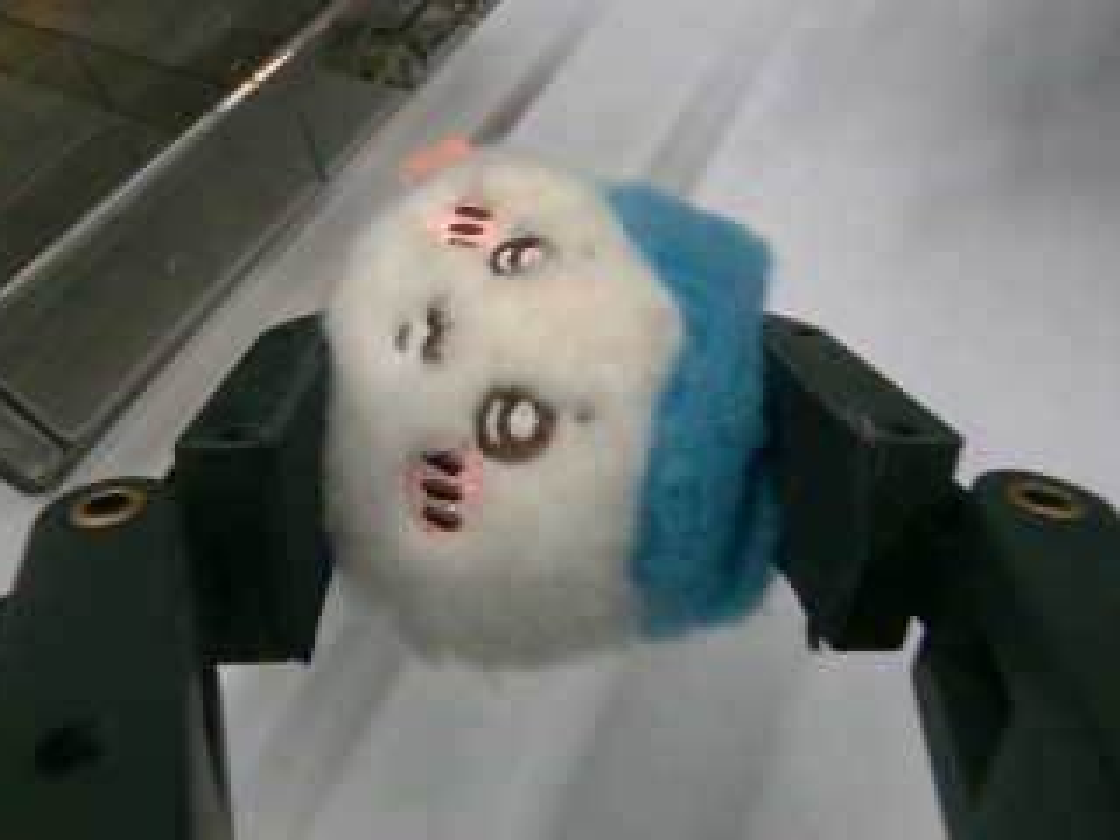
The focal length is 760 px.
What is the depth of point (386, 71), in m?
0.153
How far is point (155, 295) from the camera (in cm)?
13.0
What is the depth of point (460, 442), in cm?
7.9
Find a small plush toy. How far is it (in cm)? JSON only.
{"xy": [554, 516], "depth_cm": 7.7}
